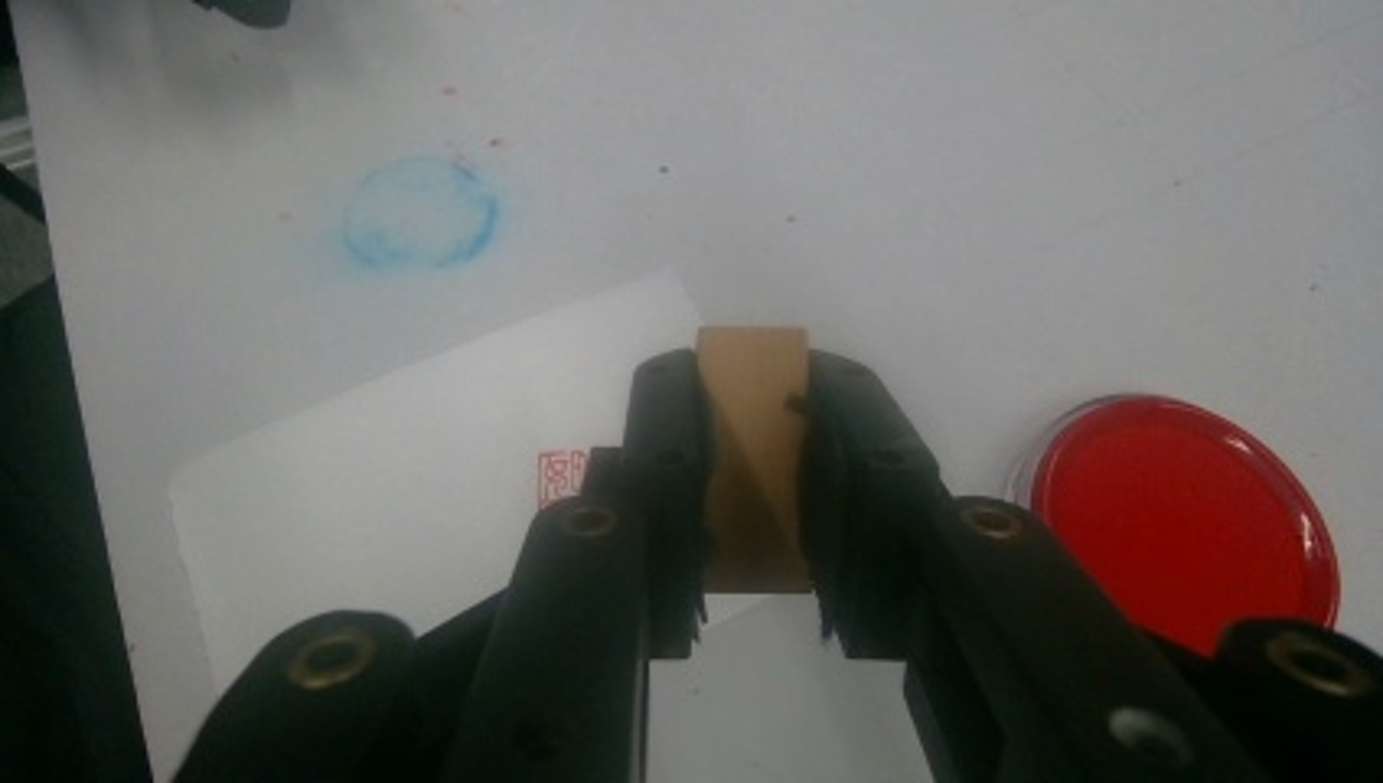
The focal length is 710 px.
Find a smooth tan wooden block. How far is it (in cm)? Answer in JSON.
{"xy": [751, 448], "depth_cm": 9.8}
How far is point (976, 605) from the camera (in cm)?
6.1
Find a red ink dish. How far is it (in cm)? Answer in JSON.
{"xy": [1185, 520], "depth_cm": 18.3}
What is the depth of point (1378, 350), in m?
0.22
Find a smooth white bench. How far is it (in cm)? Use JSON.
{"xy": [980, 161], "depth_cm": 24.3}
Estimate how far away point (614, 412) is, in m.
0.20
